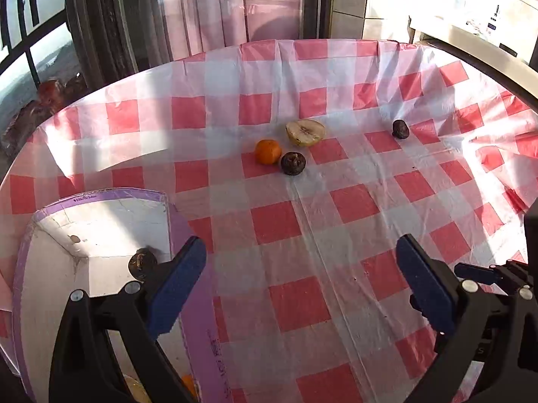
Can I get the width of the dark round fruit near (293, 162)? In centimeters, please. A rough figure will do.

About 4 centimetres

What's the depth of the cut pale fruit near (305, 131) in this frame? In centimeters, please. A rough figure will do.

About 38 centimetres

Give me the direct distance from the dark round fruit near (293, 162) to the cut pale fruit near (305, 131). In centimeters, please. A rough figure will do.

About 7 centimetres

